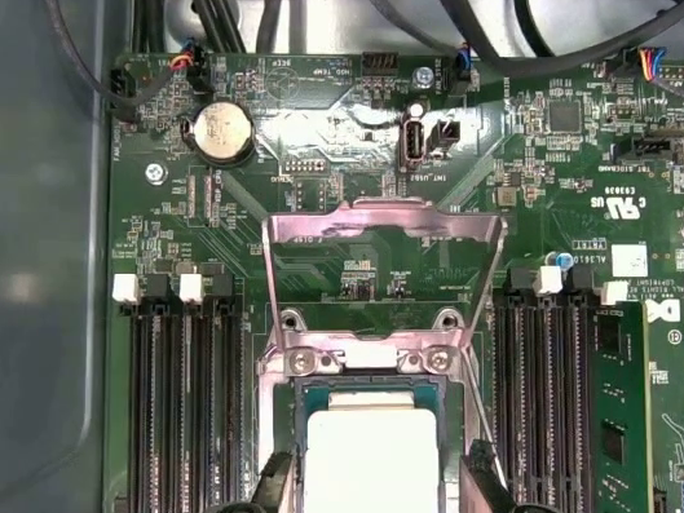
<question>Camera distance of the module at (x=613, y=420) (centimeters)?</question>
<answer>16.2</answer>
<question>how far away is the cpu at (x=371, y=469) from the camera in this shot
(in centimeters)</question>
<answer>16.8</answer>
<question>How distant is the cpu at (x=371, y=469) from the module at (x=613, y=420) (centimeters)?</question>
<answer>8.0</answer>
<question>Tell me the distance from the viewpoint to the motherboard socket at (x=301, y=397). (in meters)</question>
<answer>0.172</answer>
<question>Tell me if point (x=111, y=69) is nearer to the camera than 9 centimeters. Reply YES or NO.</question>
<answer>NO</answer>
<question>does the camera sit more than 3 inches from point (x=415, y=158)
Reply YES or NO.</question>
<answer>YES</answer>
